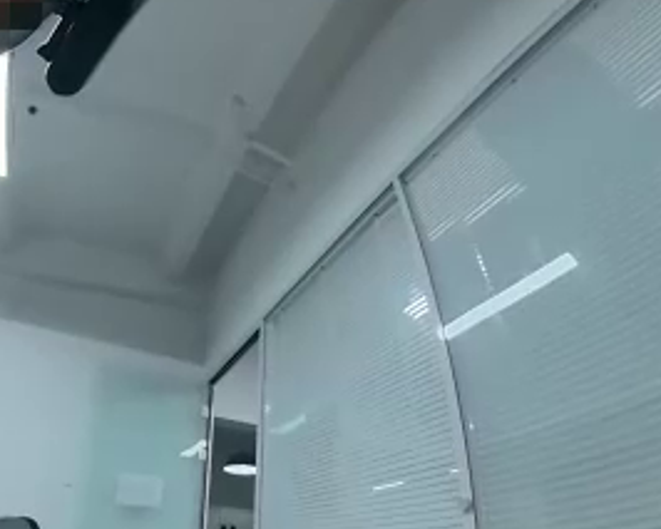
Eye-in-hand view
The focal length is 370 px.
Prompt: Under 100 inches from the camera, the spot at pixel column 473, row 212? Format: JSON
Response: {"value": true}

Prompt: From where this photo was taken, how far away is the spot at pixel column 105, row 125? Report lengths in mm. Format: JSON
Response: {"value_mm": 2175}

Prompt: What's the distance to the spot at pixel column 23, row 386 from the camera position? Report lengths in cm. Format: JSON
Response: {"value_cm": 180}

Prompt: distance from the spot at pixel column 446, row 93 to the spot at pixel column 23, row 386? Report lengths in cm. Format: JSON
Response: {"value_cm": 271}

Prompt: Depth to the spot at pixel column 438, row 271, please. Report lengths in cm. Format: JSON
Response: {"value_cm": 117}

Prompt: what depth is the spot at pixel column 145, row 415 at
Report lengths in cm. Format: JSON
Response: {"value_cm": 216}

